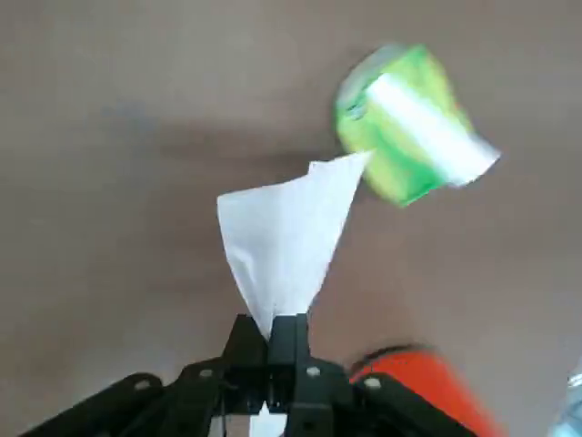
Looking at this photo, is the pack at (405, 127) farther from the camera than the spot at pixel (371, 246)?
A: Yes
B: No

B

Looking at this photo, is the spot at pixel (348, 303) farther from the camera than the spot at pixel (520, 397)?
A: No
B: Yes

A

Looking at this photo, is the spot at pixel (431, 260) farther from the camera than the spot at pixel (458, 59)?
A: Yes
B: No

A

What's the distance from my viewpoint to the spot at pixel (85, 279)?
A: 0.370 metres
B: 0.182 metres

A

